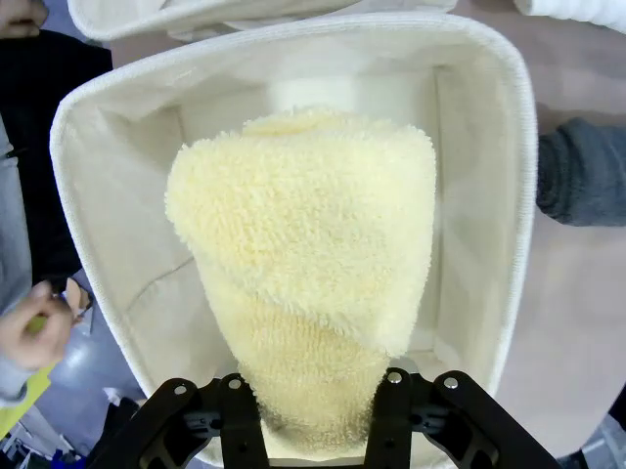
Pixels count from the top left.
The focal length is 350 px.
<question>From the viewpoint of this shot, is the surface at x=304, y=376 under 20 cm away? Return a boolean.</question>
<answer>True</answer>
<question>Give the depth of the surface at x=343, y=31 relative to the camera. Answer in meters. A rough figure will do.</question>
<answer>0.11 m</answer>
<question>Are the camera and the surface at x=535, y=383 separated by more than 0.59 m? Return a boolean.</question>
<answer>False</answer>
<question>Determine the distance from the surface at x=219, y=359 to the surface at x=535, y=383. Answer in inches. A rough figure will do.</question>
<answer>14 in</answer>
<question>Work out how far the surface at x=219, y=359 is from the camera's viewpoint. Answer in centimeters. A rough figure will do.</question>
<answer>30 cm</answer>
